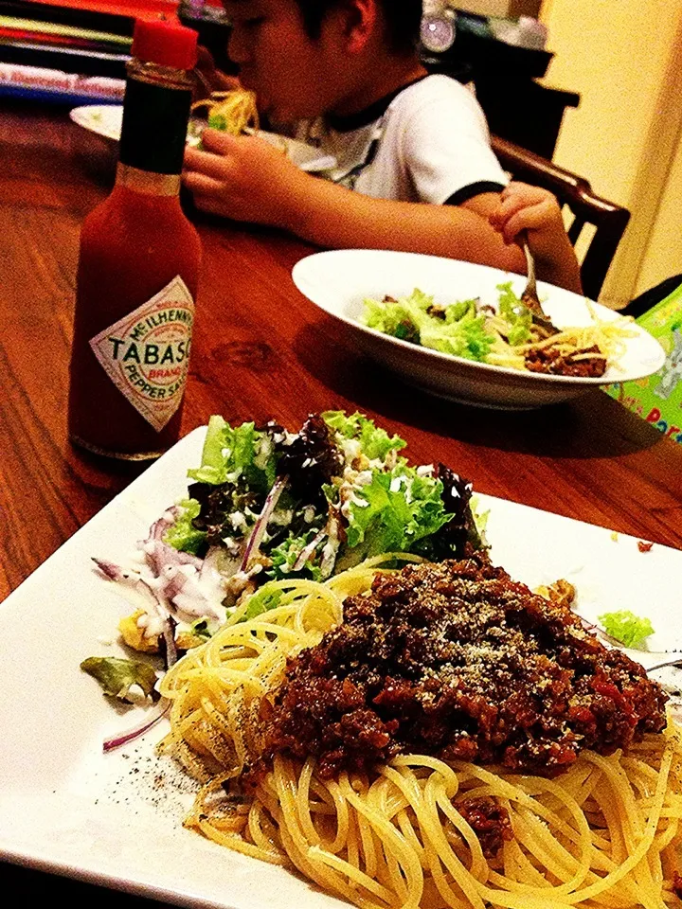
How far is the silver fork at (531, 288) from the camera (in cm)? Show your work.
Endpoints: (524, 237), (555, 333)
Real span ~ 4.8 cm
Apparent span = sqrt((555 - 524)**2 + (333 - 237)**2) = 101 px
Focal length ~ 1220 px
Distance from the camera = focal length * real span / apparent span = 1220 * 4.8 / 101 = 58.0 cm
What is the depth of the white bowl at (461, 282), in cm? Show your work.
Endpoints: (292, 277), (660, 368)
Real span ~ 16.6 cm
Apparent span = sqrt((660 - 292)**2 + (368 - 277)**2) = 379 px
Distance from the camera = focal length * real span / apparent span = 1220 * 16.6 / 379 = 53.4 cm
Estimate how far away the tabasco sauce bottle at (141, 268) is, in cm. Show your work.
Endpoints: (163, 22), (119, 459)
Real span ~ 12.5 cm
Apparent span = sqrt((163 - 119)**2 + (459 - 22)**2) = 439 px
Distance from the camera = focal length * real span / apparent span = 1220 * 12.5 / 439 = 34.7 cm
